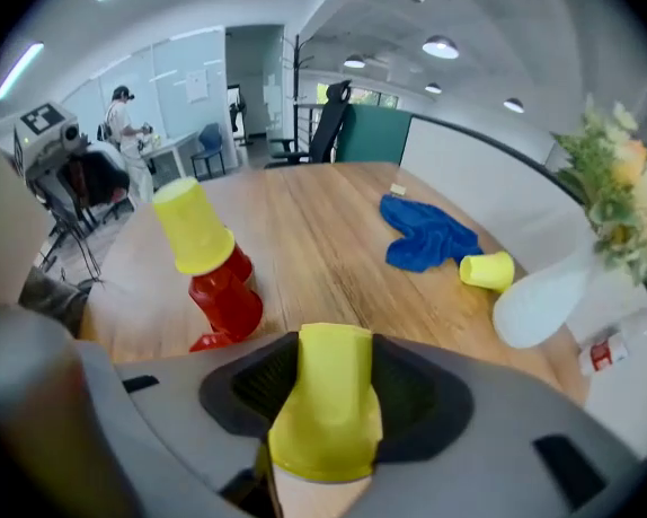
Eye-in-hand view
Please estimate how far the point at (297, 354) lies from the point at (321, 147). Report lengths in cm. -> Estimated: 137.5 centimetres.
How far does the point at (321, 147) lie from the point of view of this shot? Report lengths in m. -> Roughly 1.136 metres.
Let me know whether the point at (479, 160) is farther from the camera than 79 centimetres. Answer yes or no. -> no
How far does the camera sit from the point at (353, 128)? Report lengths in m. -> I'd say 0.929 metres.
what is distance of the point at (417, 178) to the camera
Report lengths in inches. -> 21.7 inches from the camera.
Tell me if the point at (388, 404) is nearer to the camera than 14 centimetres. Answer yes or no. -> yes
